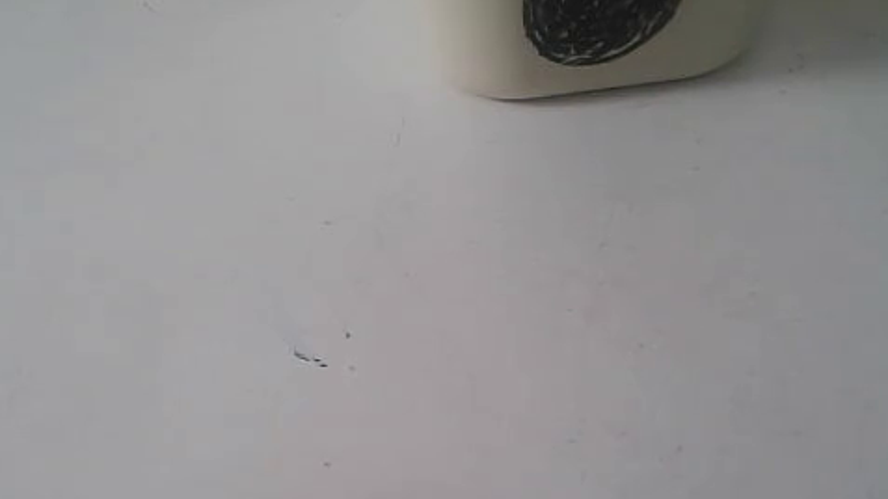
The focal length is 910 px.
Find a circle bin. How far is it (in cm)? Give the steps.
Position in the image: (477, 41)
Edges: (447, 34), (751, 34)
Size in pixels = 751 − 447 = 304 px
True size ≈ 13.6 cm
Depth = focal length × true size / size in pixels = 910 × 13.6 / 304 = 40.7 cm
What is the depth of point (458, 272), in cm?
34.7
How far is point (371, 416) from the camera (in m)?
0.299
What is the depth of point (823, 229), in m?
0.347
